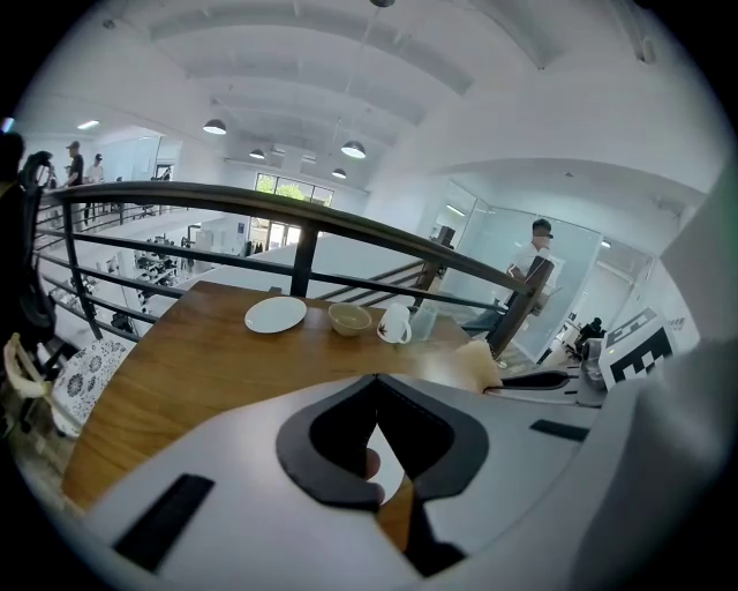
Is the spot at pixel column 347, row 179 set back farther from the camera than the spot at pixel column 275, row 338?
Yes.

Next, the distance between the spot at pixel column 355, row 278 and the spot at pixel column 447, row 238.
Just about 1.95m.

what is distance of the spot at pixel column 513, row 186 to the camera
Estimated at 2.48m.

